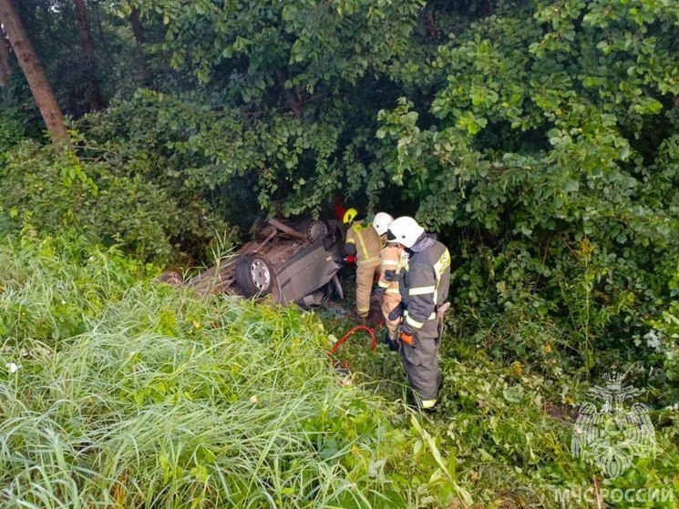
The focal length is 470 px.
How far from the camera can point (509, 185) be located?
4.39 meters

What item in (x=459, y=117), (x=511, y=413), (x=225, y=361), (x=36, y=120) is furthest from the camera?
(x=36, y=120)

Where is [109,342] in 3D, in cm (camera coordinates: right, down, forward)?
(-139, 53, 286)

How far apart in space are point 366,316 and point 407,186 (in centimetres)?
190

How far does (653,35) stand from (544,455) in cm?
369

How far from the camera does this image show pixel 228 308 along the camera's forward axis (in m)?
3.82

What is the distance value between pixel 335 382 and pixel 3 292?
8.94 feet

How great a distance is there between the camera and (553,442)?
3.32 metres

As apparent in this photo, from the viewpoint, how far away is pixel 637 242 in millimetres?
4438

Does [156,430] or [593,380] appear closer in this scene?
[156,430]

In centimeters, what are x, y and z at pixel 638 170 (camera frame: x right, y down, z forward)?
(307, -86, 486)

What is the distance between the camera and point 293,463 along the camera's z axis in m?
2.05

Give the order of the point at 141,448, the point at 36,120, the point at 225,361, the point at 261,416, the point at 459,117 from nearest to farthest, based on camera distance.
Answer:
the point at 141,448
the point at 261,416
the point at 225,361
the point at 459,117
the point at 36,120

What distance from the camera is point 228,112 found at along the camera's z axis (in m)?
5.59

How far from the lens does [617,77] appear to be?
4.24 metres

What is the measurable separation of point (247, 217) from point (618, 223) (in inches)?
187

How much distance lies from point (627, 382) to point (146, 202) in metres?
5.43

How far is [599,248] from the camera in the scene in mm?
4775

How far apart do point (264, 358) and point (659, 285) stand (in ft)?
12.4

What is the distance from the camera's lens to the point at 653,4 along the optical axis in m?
3.53

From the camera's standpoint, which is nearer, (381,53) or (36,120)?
(381,53)

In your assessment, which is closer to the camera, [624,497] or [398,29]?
[624,497]

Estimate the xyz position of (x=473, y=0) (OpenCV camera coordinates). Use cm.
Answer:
(152, -289, 537)
